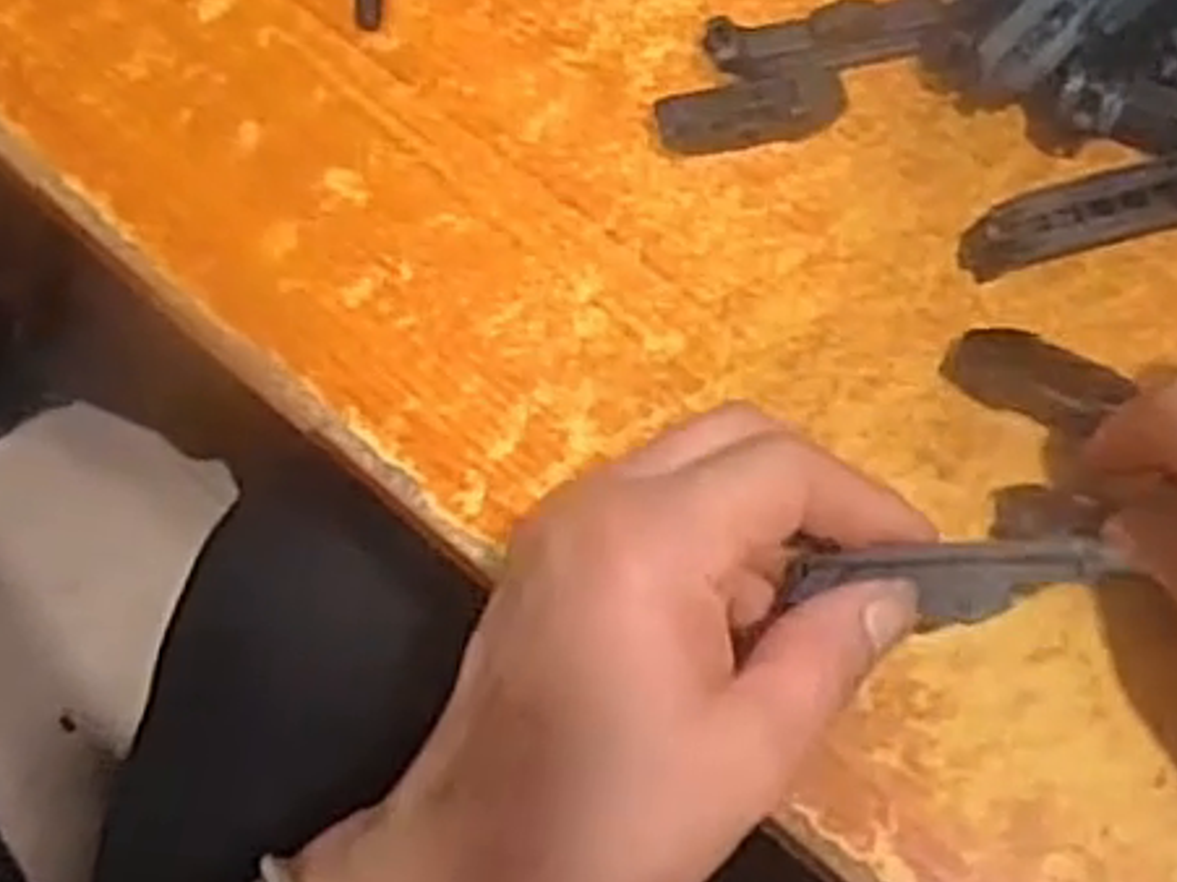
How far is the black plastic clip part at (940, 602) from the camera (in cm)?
34.9
